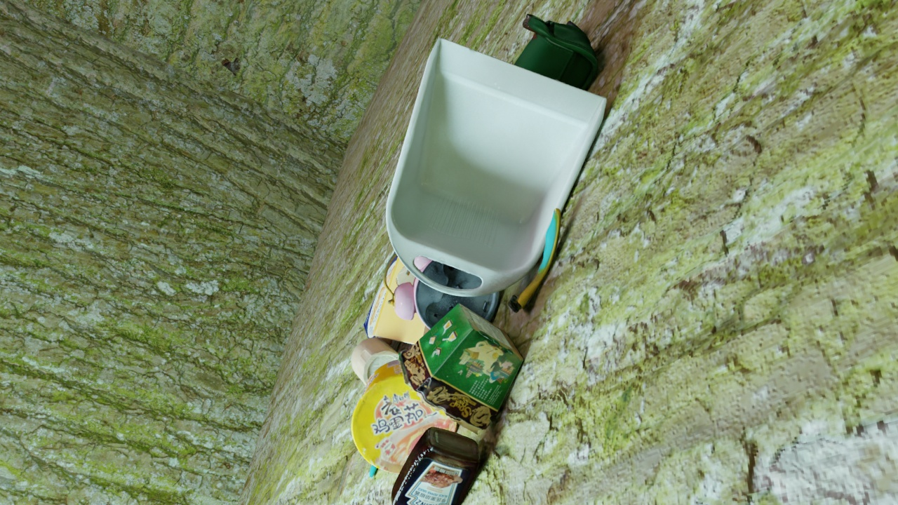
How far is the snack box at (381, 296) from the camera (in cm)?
130.8
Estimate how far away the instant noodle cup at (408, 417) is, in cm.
88.9
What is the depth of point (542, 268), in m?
0.755
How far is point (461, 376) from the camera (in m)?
0.724
